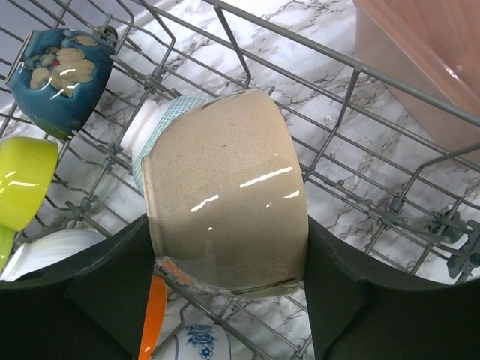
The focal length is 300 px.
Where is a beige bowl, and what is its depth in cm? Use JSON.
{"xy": [226, 199], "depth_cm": 12.0}
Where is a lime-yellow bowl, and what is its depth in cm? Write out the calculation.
Pixel: (27, 157)
Opposite edges: (28, 138), (28, 222)
Size in pixels = 222 - 138 = 84 px
Real size: about 9.3 cm
Distance from the camera = focal length * real size / size in pixels = 300 * 9.3 / 84 = 33.2 cm
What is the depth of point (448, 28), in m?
0.192
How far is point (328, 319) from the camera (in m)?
0.097
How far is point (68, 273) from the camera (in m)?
0.076
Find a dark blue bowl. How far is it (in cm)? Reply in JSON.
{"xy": [57, 78], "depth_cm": 27.3}
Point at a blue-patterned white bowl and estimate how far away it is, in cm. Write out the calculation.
Pixel: (202, 341)
Opposite edges: (169, 342), (228, 342)
Size in pixels = 228 - 169 = 59 px
Real size: about 5.4 cm
Distance from the camera = focal length * real size / size in pixels = 300 * 5.4 / 59 = 27.5 cm
